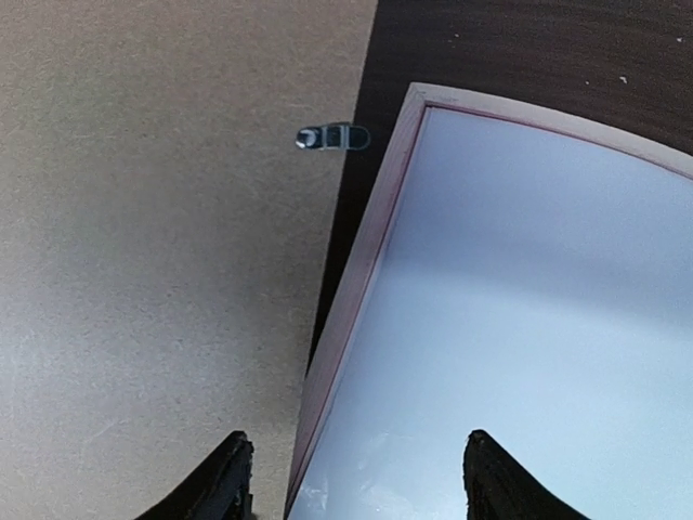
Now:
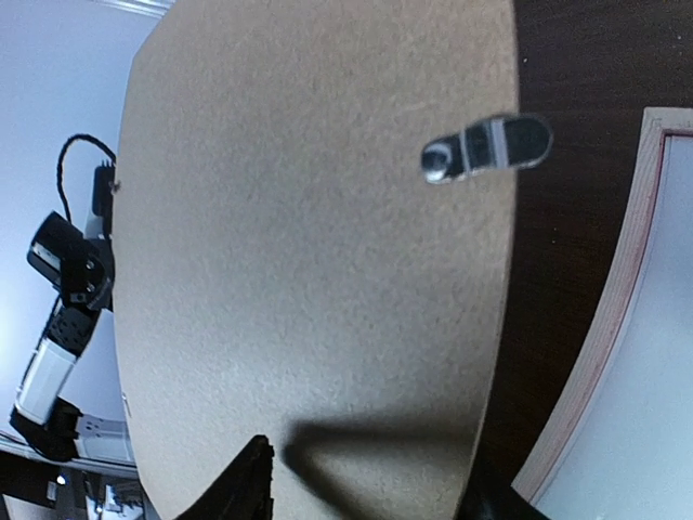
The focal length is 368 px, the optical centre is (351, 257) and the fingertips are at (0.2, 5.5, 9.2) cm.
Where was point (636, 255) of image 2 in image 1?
[390, 199]
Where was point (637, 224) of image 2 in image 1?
[391, 174]
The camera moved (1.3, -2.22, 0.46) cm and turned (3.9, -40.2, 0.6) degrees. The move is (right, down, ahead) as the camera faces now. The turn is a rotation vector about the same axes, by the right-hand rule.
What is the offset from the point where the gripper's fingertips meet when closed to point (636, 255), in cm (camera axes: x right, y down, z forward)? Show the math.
Match in image 1: (390, 199)
Lens distortion: too large to triangulate
Depth ~ 15.7 cm
Right of the camera ~ 15.3 cm
Down from the camera ~ -0.1 cm
Offset = (right, down, depth) - fingertips = (15.3, -0.1, 15.7) - (0.2, 5.5, 9.2) = (15.1, -5.6, 6.5) cm
Between the fingers? no
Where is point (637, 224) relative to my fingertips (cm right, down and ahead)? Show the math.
Match in image 1: (391, 174)
Lens distortion: too large to triangulate
Depth ~ 15.8 cm
Right of the camera ~ 15.6 cm
Down from the camera ~ -1.8 cm
Offset = (right, down, depth) - fingertips = (15.6, -1.8, 15.8) - (0.2, 5.5, 9.2) = (15.4, -7.3, 6.6) cm
Between the fingers? no
